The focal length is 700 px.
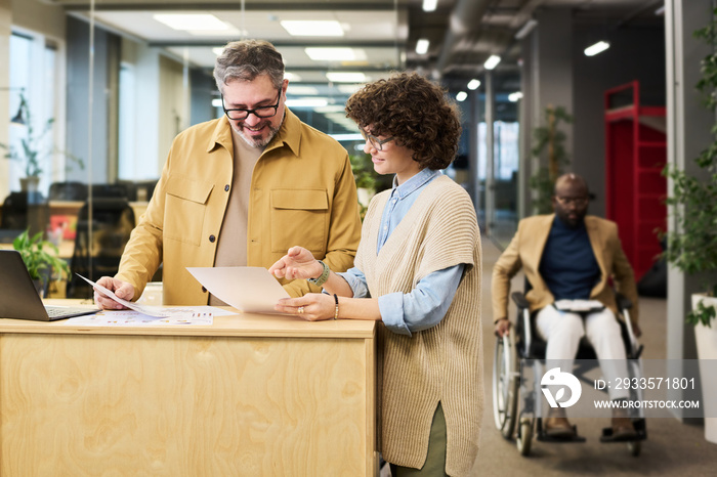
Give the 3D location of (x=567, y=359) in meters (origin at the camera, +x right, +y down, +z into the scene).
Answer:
(1.07, 0.62, 3.57)

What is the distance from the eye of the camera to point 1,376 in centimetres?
152

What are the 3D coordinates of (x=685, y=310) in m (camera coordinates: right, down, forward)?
(1.94, 0.43, 4.14)

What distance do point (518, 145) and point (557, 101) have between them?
1729 mm

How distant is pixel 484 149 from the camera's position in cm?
1792

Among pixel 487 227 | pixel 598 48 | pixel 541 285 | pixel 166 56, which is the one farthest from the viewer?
pixel 487 227

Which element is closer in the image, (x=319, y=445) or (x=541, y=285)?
(x=319, y=445)

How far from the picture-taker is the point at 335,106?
209 inches

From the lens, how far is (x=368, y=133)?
64.9 inches

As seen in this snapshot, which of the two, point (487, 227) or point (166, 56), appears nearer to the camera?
point (166, 56)

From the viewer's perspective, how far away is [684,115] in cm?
411

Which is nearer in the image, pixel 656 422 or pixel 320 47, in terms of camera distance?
pixel 656 422

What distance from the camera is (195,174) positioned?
216 cm

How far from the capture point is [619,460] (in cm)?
355

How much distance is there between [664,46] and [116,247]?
33.9ft

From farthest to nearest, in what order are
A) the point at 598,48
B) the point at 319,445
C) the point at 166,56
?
1. the point at 598,48
2. the point at 166,56
3. the point at 319,445

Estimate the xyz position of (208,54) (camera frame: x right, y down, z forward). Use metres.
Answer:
(-1.10, -1.34, 5.10)

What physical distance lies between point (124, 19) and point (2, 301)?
13.4 feet

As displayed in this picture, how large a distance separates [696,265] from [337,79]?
9.59ft

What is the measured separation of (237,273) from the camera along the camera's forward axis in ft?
5.07

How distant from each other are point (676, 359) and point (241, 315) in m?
3.41

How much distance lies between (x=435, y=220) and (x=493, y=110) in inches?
612

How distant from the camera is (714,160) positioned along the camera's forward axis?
4012 millimetres
